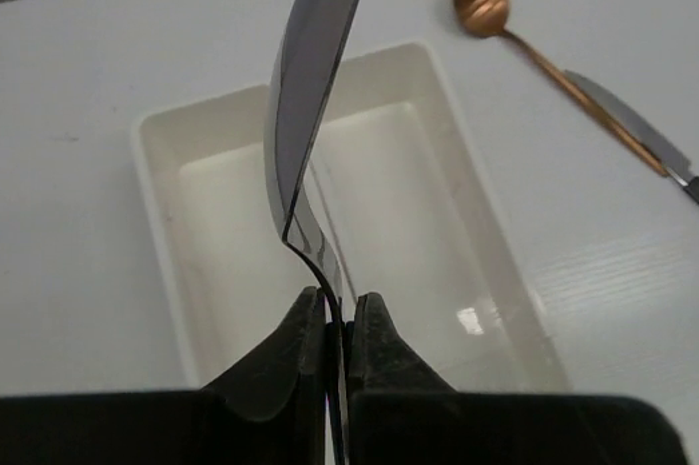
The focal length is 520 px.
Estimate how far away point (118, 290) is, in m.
0.346
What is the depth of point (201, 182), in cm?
36.3
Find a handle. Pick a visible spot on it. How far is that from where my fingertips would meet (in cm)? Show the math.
Where the fingertips would meet: pixel (345, 296), depth ~ 14.9 cm
Handle: pixel (595, 111), depth ~ 37.9 cm
Forward = object depth - fingertip depth = 37.9 - 14.9 = 23.0 cm
Right of the fingertips ~ 17.3 cm
Down from the fingertips ~ -11.0 cm
Distance = sqrt(forward**2 + right**2 + down**2) = sqrt(23.0**2 + 17.3**2 + (-11.0)**2) = 30.8 cm
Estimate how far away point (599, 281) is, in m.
0.350
